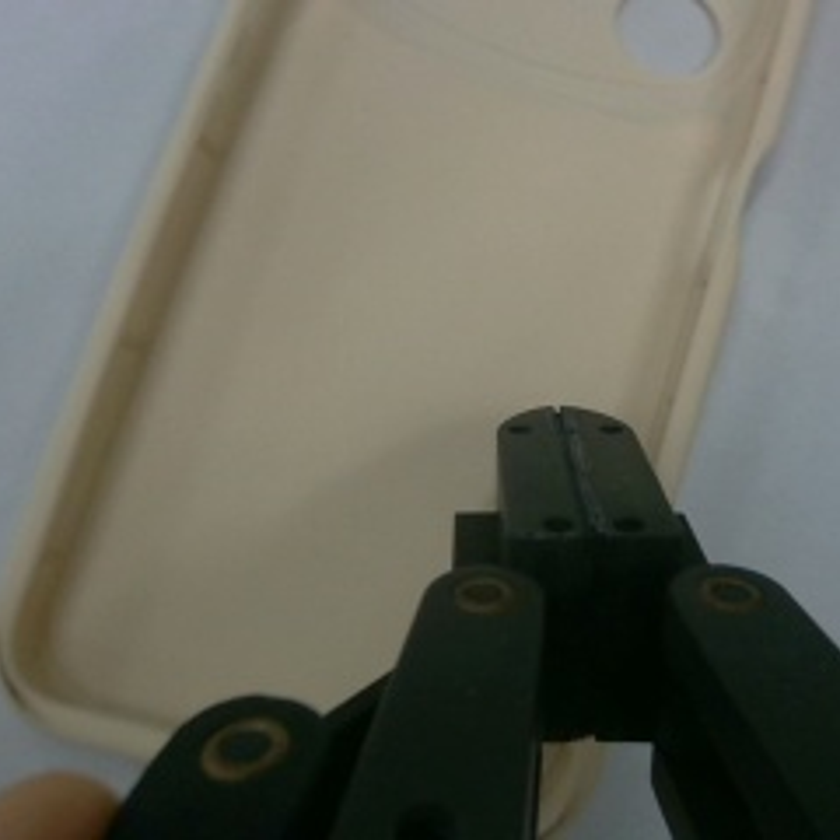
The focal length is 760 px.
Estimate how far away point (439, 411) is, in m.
0.12
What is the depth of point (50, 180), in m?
0.12
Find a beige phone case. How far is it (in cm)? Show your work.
Position in the image: (432, 257)
Edge pixels: (121, 274), (687, 444)
Size in pixels = √((687 - 121)² + (444 - 274)²) = 591 px
Physical size ≈ 9.0 cm
Depth = focal length × physical size / size in pixels = 760 × 9.0 / 591 = 11.6 cm
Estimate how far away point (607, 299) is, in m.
0.12
